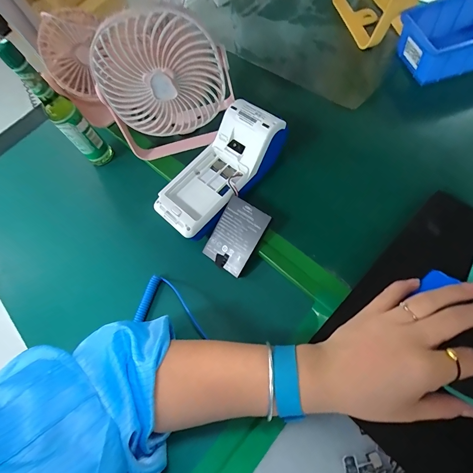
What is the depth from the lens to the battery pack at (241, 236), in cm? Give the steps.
Edge pixels: (253, 206), (218, 266)
Physical size parallel to the image plane ≈ 8.5 cm
Size in the image = √((253 - 218)² + (266 - 206)²) = 69 px
Focal length ≈ 290 px
Depth = focal length × physical size / size in the image = 290 × 8.5 / 69 = 35.7 cm
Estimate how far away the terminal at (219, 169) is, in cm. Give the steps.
Edge pixels: (269, 113), (175, 228)
Physical size parallel to the image plane ≈ 19.6 cm
Size in the image = √((269 - 175)² + (228 - 113)²) = 149 px
Depth = focal length × physical size / size in the image = 290 × 19.6 / 149 = 38.1 cm
